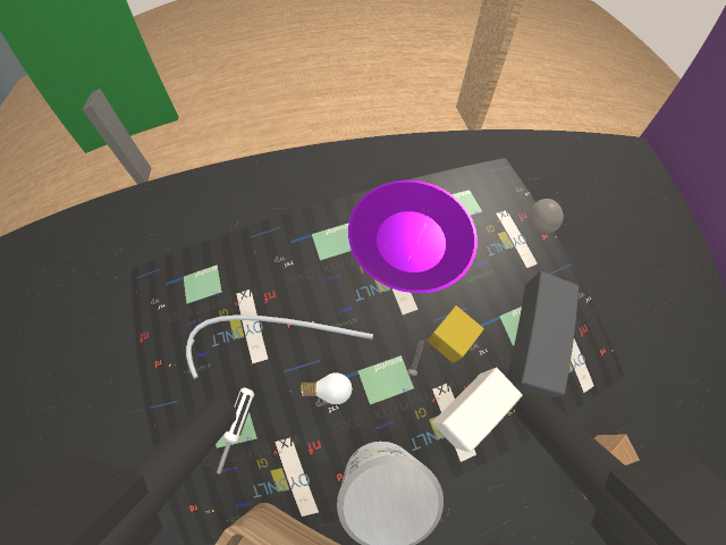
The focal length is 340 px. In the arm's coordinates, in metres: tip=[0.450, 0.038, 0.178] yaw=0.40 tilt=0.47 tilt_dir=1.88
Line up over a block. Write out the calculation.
Block: at (478, 410)
Going straight down, the gripper lands at: (366, 414)
Offset right in the picture ≈ 0.095 m
Offset up in the picture ≈ 0.000 m
Picture right, in the arm's axes = (cos(yaw), sin(yaw)) = (cos(0.40), sin(0.40)) = (0.921, 0.389)
Picture up, in the arm's axes = (-sin(yaw), cos(yaw)) = (-0.389, 0.921)
Move = offset right × picture right + offset up × picture up = 0.095 × (0.921, 0.389) + 0.000 × (-0.389, 0.921) = (0.087, 0.037) m
Goal = tip + move = (0.450, 0.038) + (0.087, 0.037) = (0.537, 0.075) m
Length of the move = √(0.087² + 0.037²) = 0.095 m
Lined up before the move (within 0.02 m)? 0.095 ≥ 0.02, so no
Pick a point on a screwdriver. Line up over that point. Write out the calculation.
Screwdriver: at (237, 428)
Going straight down, the gripper lands at: (366, 414)
Offset right in the picture ≈ -0.122 m
Offset up in the picture ≈ -0.019 m
Picture right, in the arm's axes = (cos(yaw), sin(yaw)) = (cos(0.40), sin(0.40)) = (0.921, 0.389)
Picture up, in the arm's axes = (-sin(yaw), cos(yaw)) = (-0.389, 0.921)
Move = offset right × picture right + offset up × picture up = -0.122 × (0.921, 0.389) + (-0.019) × (-0.389, 0.921) = (-0.105, -0.065) m
Goal = tip + move = (0.450, 0.038) + (-0.105, -0.065) = (0.345, -0.027) m
Length of the move = √((-0.105)² + (-0.065)²) = 0.123 m
Lined up before the move (within 0.02 m)? 0.123 ≥ 0.02, so no
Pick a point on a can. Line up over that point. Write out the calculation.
Can: at (388, 496)
Going straight down, the gripper lands at: (366, 414)
Offset right in the picture ≈ 0.011 m
Offset up in the picture ≈ -0.051 m
Picture right, in the arm's axes = (cos(yaw), sin(yaw)) = (cos(0.40), sin(0.40)) = (0.921, 0.389)
Picture up, in the arm's axes = (-sin(yaw), cos(yaw)) = (-0.389, 0.921)
Move = offset right × picture right + offset up × picture up = 0.011 × (0.921, 0.389) + (-0.051) × (-0.389, 0.921) = (0.030, -0.043) m
Goal = tip + move = (0.450, 0.038) + (0.030, -0.043) = (0.480, -0.005) m
Length of the move = √(0.030² + (-0.043)²) = 0.052 m
Lined up before the move (within 0.02 m)? 0.052 ≥ 0.02, so no
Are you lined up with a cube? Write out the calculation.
Cube: at (455, 335)
Going straight down, the gripper lands at: (366, 414)
Offset right in the picture ≈ 0.082 m
Offset up in the picture ≈ 0.071 m
Picture right, in the arm's axes = (cos(yaw), sin(yaw)) = (cos(0.40), sin(0.40)) = (0.921, 0.389)
Picture up, in the arm's axes = (-sin(yaw), cos(yaw)) = (-0.389, 0.921)
Move = offset right × picture right + offset up × picture up = 0.082 × (0.921, 0.389) + 0.071 × (-0.389, 0.921) = (0.048, 0.097) m
Goal = tip + move = (0.450, 0.038) + (0.048, 0.097) = (0.498, 0.135) m
Length of the move = √(0.048² + 0.097²) = 0.108 m
Lined up (within 0.02 m)? 0.108 ≥ 0.02, so no
